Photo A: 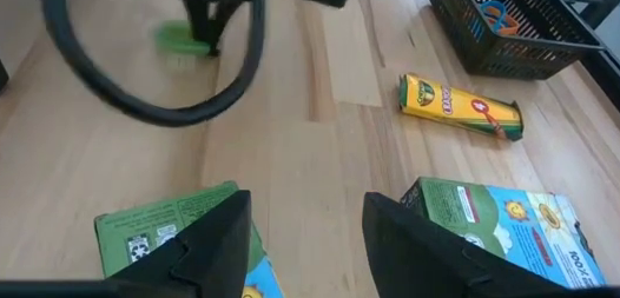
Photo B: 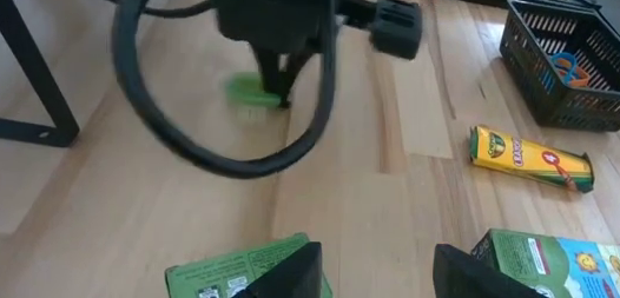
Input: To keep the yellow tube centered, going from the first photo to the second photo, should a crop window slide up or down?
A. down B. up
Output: A
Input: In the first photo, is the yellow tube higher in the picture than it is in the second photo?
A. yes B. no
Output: A
